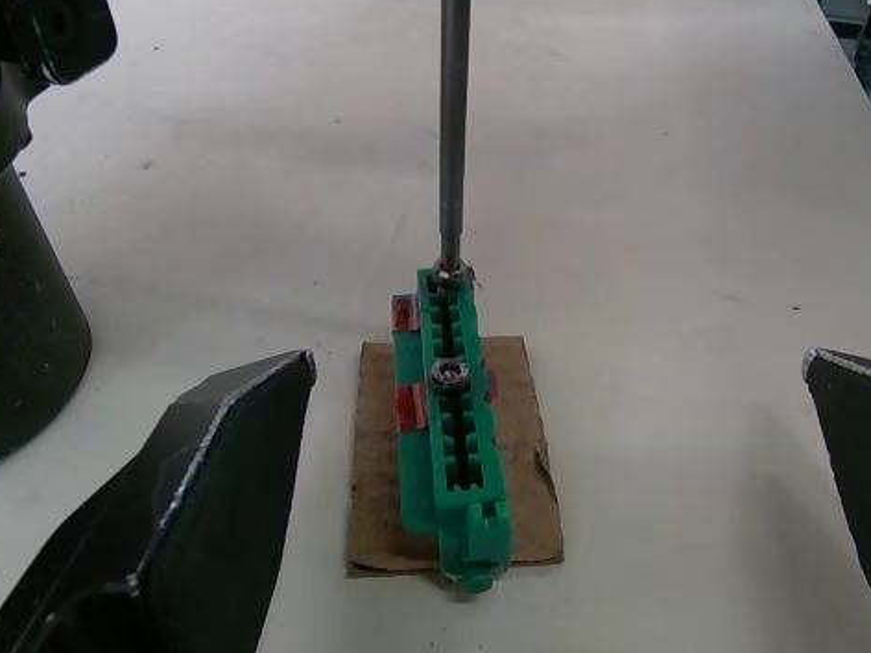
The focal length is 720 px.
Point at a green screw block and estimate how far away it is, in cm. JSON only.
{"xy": [454, 502], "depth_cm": 8.2}
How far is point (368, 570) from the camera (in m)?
0.091
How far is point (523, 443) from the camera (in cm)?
10.3
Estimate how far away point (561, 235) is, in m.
0.139
